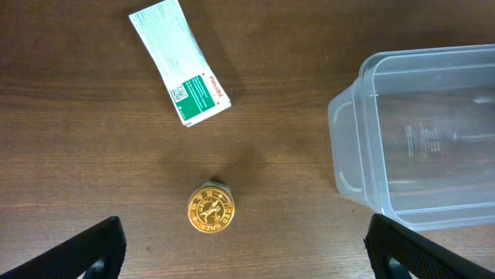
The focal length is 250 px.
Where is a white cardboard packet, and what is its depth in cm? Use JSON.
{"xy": [198, 96], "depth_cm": 24.2}
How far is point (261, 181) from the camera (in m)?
0.269
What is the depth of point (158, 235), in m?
0.255
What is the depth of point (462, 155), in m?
0.290
